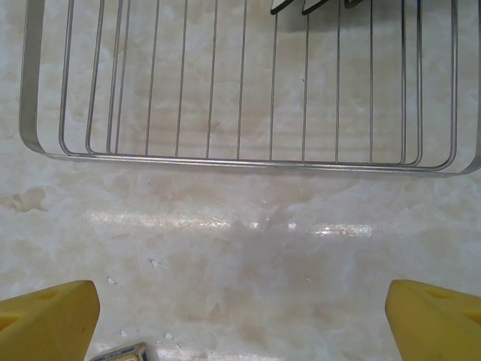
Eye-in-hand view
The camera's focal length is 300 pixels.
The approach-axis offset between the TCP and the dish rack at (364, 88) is 23.7 centimetres.
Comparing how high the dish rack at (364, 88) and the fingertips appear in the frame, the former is higher.
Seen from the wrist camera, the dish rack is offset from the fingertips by 12.5 centimetres right.
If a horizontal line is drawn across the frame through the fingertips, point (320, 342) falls below it.
